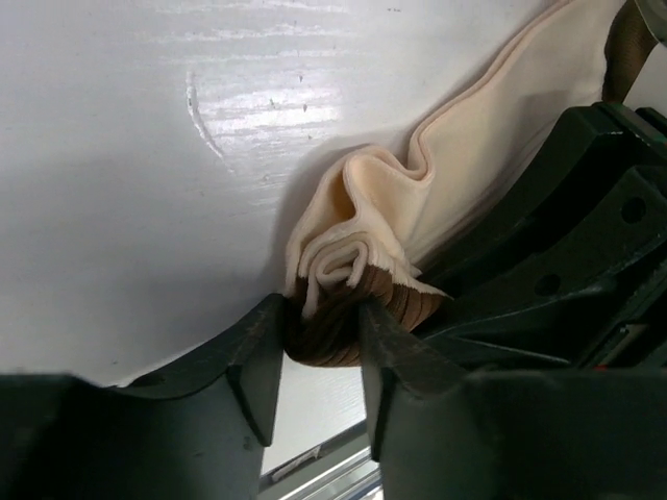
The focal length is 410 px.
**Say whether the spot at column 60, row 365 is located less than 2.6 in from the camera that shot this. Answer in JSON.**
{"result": false}

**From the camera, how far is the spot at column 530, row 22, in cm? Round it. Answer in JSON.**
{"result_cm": 15}

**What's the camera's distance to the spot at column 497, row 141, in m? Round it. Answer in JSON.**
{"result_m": 0.16}

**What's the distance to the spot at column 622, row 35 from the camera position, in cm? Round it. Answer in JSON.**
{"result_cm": 15}

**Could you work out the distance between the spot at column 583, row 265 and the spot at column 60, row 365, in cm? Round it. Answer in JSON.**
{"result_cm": 16}

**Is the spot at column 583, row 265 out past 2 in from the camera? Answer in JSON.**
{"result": true}

